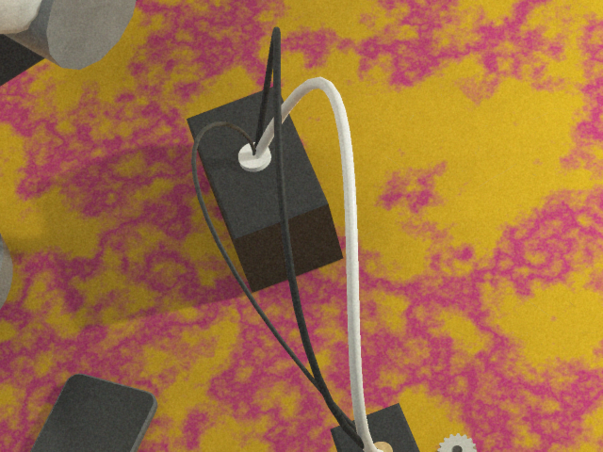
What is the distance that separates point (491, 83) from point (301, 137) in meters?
0.16

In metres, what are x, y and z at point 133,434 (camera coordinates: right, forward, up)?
(-0.126, 1.541, -0.157)

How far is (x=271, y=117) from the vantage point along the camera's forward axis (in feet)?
5.26

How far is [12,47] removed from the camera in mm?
3073

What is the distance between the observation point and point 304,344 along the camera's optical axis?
126.9 cm

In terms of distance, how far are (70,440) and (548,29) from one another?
1.724ft

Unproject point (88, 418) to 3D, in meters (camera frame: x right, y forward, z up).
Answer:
(-0.162, 1.555, -0.146)

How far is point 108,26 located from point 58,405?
1.028 feet

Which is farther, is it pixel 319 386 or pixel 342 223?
pixel 342 223

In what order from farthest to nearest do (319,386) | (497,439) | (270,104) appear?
(270,104) → (497,439) → (319,386)

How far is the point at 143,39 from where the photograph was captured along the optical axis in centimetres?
177.7

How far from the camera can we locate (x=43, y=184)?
170.4 cm

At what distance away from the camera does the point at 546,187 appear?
1615 mm

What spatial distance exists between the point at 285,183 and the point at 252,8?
26.5cm

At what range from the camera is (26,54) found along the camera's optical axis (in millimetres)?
3060

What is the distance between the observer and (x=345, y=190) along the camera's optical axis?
1338 mm

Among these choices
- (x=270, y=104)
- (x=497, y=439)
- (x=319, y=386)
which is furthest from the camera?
(x=270, y=104)

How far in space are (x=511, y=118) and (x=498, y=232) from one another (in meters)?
0.11

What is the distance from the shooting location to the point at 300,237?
156.9cm

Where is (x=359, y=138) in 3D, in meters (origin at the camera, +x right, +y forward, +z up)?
(0.047, 1.675, 0.071)

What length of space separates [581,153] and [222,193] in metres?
0.29

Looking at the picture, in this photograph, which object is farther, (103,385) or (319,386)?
(103,385)
